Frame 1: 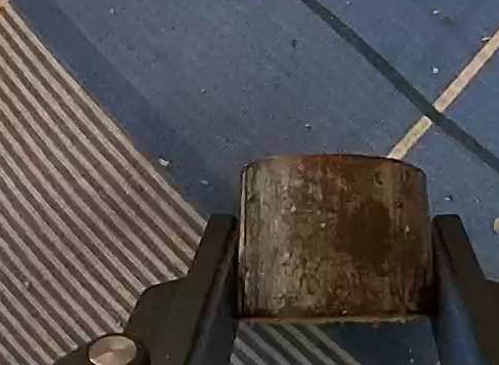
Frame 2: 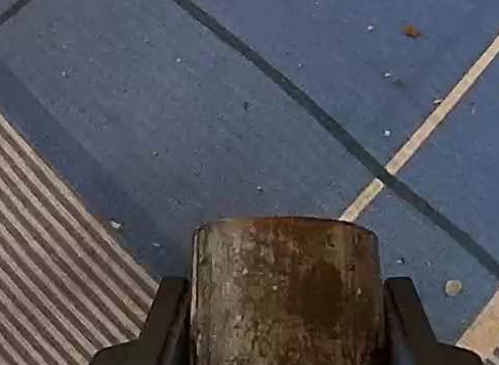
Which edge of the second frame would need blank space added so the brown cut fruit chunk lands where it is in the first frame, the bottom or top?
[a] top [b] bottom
b
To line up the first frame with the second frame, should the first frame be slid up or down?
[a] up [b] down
b
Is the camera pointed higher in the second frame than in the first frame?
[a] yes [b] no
a
